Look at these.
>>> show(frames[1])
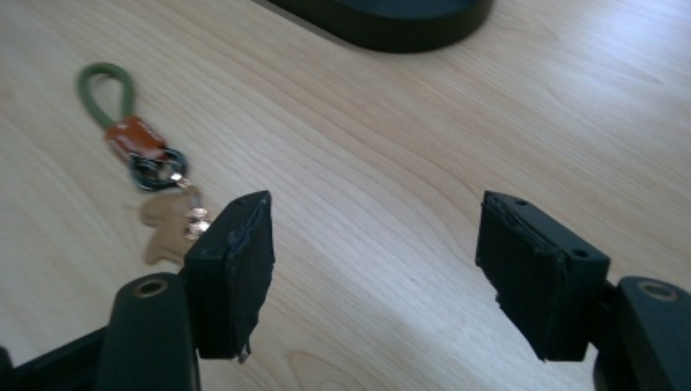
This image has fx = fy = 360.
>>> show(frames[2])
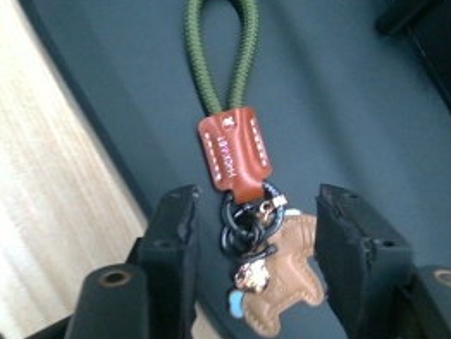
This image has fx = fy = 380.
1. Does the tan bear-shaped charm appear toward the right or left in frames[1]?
left
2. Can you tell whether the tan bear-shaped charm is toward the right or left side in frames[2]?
right
